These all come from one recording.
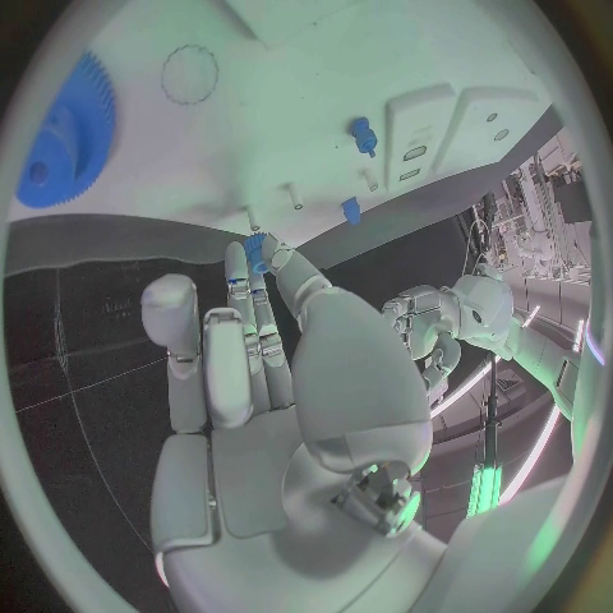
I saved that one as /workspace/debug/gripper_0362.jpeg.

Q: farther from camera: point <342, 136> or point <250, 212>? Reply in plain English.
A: That's point <250, 212>.
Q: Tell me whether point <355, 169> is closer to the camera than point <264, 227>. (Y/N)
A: Y.
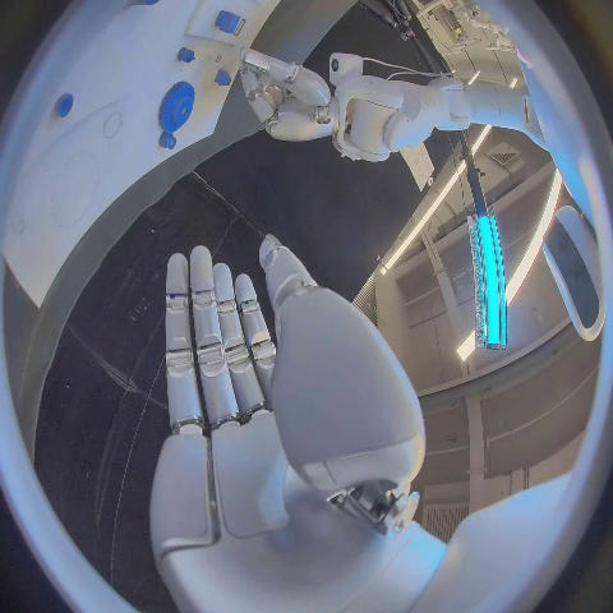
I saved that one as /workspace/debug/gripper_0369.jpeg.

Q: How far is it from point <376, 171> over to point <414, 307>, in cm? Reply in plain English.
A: That's roughly 220.4 centimeters.
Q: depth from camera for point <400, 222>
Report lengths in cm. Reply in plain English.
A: It's roughly 106.5 centimeters from the lens.
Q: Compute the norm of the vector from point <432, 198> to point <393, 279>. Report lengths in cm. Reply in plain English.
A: About 121.4 centimeters apart.
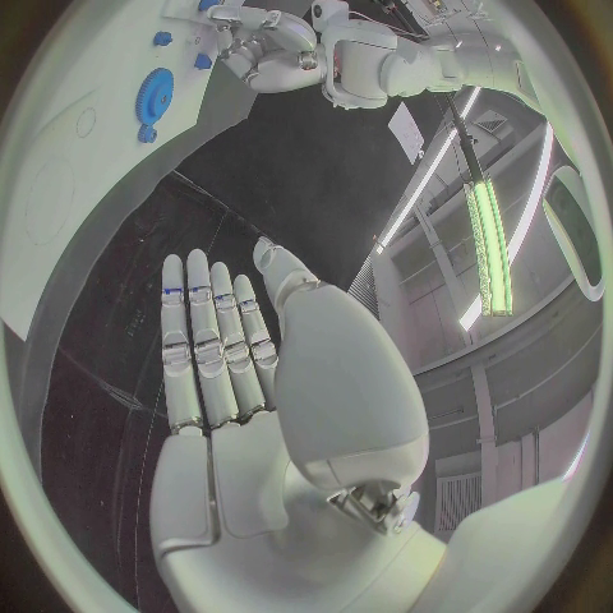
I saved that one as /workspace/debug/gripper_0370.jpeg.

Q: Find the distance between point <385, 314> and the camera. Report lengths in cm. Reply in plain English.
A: Somewhere near 186.1 centimeters.
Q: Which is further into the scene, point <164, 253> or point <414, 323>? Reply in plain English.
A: Probably point <414, 323>.
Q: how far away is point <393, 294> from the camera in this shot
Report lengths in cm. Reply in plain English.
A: The camera is 226.5 centimeters from point <393, 294>.
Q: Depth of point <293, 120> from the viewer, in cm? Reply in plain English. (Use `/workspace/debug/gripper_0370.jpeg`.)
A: Somewhere near 69.9 centimeters.
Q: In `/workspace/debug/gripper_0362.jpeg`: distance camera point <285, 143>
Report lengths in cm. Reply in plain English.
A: The depth is 9.2 centimeters.
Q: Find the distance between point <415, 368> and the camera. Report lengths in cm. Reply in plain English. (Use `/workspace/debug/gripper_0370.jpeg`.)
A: Somewhere near 206.6 centimeters.
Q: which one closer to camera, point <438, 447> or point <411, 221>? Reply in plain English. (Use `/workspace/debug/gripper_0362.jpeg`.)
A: Point <411, 221> sits closer.
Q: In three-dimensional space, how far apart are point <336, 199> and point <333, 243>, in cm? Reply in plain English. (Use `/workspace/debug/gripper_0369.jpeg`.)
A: Estimated: 21.9 centimeters.
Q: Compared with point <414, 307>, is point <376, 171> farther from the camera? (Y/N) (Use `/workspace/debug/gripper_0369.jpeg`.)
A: N.
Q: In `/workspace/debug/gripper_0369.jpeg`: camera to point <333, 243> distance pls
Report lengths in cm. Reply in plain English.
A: I'd estimate 105.3 centimeters.
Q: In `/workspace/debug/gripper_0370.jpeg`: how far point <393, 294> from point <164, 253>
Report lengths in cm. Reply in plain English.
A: About 255.7 centimeters apart.
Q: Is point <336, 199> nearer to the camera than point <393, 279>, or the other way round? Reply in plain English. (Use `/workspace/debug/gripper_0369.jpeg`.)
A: Going with point <336, 199>.
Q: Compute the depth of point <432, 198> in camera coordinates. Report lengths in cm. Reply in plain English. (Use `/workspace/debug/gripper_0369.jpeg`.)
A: 185.5 centimeters, roughly.
